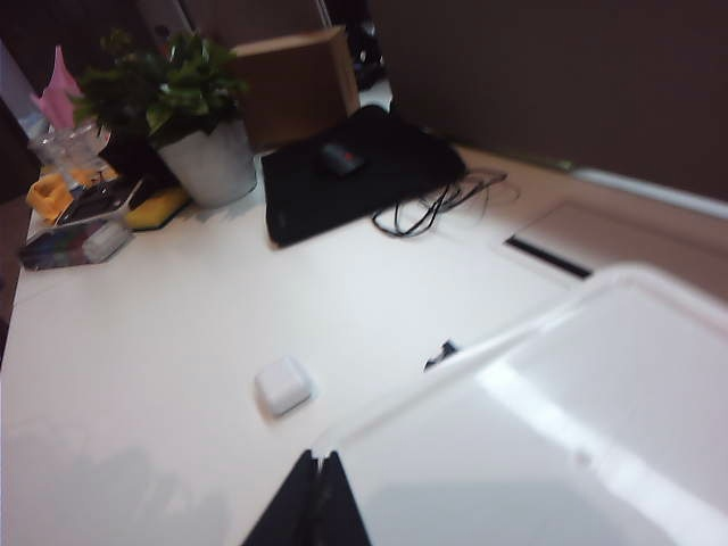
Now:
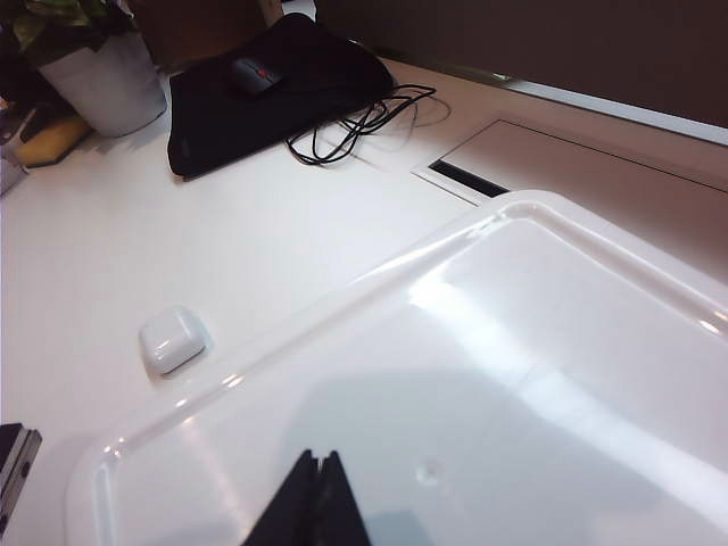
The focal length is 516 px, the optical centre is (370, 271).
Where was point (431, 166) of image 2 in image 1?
[507, 242]
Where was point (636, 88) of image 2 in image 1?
[694, 182]
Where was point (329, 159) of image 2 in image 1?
[411, 233]
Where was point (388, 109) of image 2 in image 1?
[462, 191]
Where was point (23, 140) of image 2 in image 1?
[131, 207]
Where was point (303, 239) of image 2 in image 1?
[392, 302]
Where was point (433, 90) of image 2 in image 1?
[505, 175]
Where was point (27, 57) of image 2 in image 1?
[150, 138]
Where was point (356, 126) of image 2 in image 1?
[434, 205]
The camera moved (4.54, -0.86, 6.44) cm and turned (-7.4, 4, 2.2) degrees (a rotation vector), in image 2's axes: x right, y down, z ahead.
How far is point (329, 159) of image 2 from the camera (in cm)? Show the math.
Match in image 1: (411, 233)
Lens distortion: small
Without the rotation = (411, 233) rotated by (7.4, -4, -2.2) degrees = (372, 164)
Shift in x = 372 - 329 = 43 px
Pixels from centre = 372 - 370 = 2 px
Depth = (focal length · move right - pixels from centre · move ahead) / shift = (516 · 4.54 - 2 · 6.44) / 43 = (2342.64 - 12.88) / 43 = 2329.76 / 43 = 54.2 cm
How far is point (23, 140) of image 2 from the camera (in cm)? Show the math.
Match in image 1: (131, 207)
Lens distortion: small
Without the rotation = (131, 207) rotated by (7.4, -4, -2.2) degrees = (75, 145)
Shift in x = 75 - 23 = 52 px
Pixels from centre = 75 - 370 = -295 px
Depth = (focal length · move right - pixels from centre · move ahead) / shift = (516 · 4.54 - (-295) · 6.44) / 52 = (2342.64 - (-1899.8)) / 52 = 4242.44 / 52 = 81.6 cm
